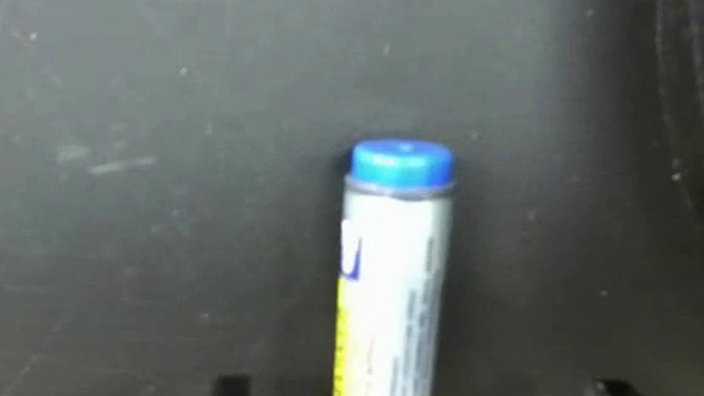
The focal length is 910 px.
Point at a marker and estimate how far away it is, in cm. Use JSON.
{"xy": [391, 348], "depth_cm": 16.8}
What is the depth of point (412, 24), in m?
0.16
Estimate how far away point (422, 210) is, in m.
0.16
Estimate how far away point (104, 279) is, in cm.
16.8
